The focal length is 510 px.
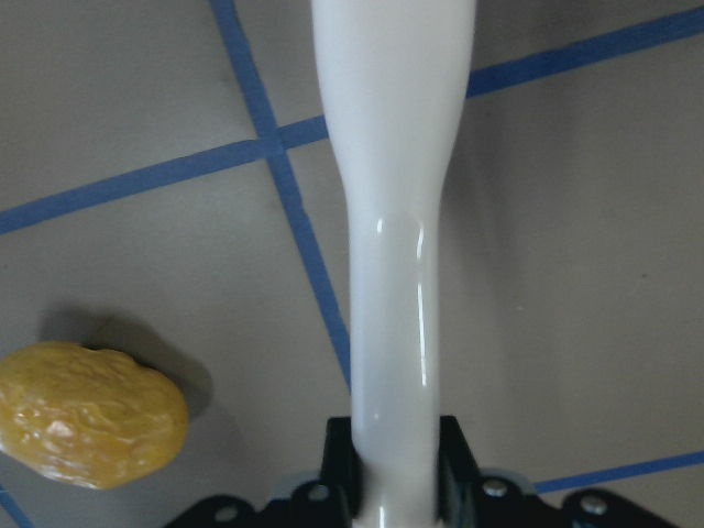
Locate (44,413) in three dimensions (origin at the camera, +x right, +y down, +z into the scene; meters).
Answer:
(-0.138, 0.067, 0.222)

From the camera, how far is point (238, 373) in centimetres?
27.1

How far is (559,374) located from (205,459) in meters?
0.206

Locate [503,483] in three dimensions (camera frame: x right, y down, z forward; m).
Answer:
(0.032, 0.050, 0.114)

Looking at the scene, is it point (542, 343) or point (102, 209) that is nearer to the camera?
point (102, 209)

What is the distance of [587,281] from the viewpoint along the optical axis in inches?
9.63

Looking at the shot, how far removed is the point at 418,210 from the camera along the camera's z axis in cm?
12.6

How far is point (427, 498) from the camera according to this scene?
13.1 centimetres

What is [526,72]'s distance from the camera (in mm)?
205

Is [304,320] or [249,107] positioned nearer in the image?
[249,107]

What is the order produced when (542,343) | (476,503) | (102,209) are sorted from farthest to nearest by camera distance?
(542,343), (102,209), (476,503)

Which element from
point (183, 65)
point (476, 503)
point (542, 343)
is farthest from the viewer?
point (542, 343)

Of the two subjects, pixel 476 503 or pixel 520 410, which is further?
pixel 520 410

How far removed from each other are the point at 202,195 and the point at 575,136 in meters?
0.164

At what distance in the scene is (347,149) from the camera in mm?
129

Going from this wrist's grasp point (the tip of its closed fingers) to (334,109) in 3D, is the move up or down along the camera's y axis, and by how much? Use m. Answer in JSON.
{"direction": "up", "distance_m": 0.098}

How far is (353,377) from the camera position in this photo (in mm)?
134

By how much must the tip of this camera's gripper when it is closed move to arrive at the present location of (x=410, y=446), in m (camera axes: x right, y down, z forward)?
(0.002, -0.013, -0.031)

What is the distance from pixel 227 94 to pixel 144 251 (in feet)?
0.280

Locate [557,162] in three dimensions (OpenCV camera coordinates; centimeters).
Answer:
(8.6, -4.3, 22.0)

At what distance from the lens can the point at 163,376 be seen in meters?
0.264

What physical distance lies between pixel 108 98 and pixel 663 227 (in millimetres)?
250

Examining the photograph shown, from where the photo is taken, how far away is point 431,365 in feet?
0.431

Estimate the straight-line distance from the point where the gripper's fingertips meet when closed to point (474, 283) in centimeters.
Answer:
10.9

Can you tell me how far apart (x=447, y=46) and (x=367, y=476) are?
109 mm

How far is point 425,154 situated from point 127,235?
6.61 inches

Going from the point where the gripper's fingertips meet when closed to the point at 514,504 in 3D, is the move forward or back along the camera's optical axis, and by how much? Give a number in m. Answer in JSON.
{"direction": "back", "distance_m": 0.052}
